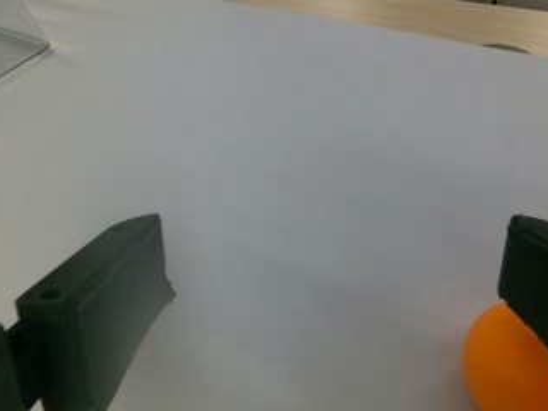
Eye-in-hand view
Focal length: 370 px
(1) how far apart the spot at (218, 238) and the spot at (139, 362)
1) 5.7 centimeters
2) 11.6 centimeters
Solution: 1
(2) Check: the spot at (530, 161) nearer than 8.5 centimeters to camera?
1) No
2) Yes
Solution: 1
(3) I need to know which is nearer the camera, the spot at (71, 50) or the spot at (218, 238).
1) the spot at (218, 238)
2) the spot at (71, 50)
Solution: 1
